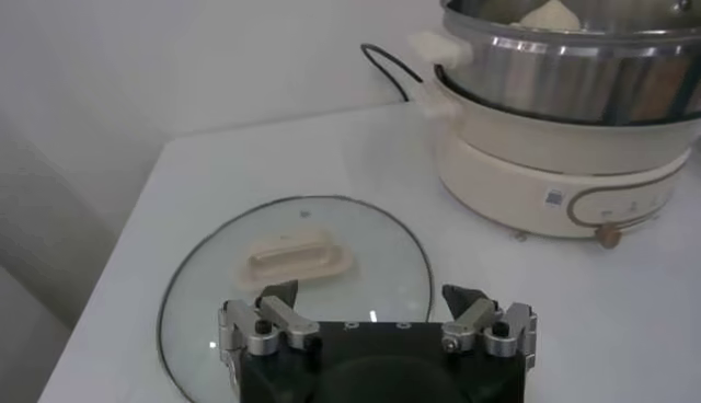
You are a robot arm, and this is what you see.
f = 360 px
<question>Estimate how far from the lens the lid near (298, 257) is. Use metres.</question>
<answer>0.354 m</answer>
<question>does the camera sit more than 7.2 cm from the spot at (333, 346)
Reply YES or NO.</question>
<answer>YES</answer>
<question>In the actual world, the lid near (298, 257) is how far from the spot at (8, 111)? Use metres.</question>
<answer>0.574 m</answer>
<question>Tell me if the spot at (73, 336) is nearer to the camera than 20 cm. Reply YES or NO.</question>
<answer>NO</answer>
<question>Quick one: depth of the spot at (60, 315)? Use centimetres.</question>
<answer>83.1 cm</answer>
